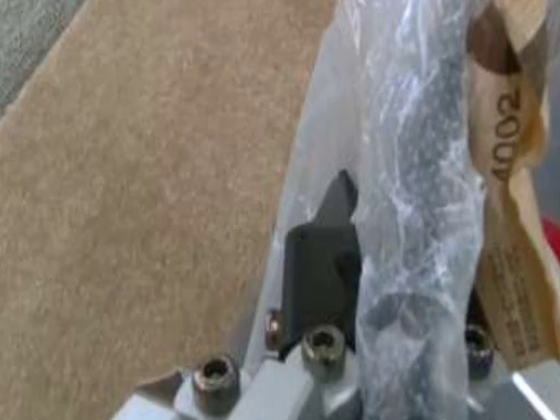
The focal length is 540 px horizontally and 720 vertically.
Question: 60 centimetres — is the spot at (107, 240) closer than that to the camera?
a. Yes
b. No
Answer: a

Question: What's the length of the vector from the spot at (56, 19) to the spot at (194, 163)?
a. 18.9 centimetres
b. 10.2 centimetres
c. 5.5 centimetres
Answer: a

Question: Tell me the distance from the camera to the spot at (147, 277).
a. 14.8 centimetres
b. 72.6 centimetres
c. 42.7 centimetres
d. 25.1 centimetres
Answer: c

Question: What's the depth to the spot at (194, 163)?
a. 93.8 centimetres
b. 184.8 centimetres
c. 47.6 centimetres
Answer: c

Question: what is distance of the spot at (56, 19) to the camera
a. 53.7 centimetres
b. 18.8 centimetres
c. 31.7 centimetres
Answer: a

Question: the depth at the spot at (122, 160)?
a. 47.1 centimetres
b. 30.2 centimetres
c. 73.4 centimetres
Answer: a

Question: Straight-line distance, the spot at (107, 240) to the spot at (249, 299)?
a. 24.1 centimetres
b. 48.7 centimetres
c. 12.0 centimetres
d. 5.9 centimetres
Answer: c

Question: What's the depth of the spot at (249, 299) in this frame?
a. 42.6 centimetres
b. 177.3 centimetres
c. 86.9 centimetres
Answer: a

